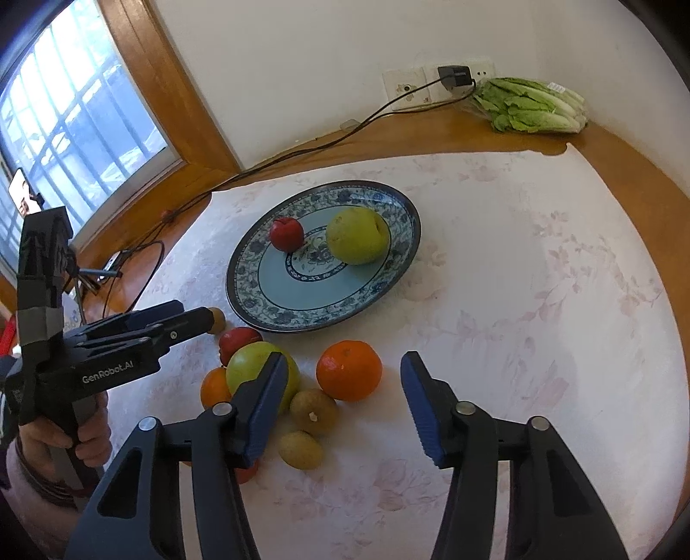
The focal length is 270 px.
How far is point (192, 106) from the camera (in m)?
0.350
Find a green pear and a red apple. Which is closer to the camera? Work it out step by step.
Green pear: pixel (357, 234), depth ≈ 18.0 cm
Red apple: pixel (286, 234), depth ≈ 22.6 cm
Depths: 18.0 < 22.6
Answer: green pear
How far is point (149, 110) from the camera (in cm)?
33.5
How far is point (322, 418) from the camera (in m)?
0.130
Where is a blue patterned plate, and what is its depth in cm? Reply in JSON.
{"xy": [258, 310], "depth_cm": 20.4}
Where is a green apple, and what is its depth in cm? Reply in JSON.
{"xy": [245, 366], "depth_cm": 13.6}
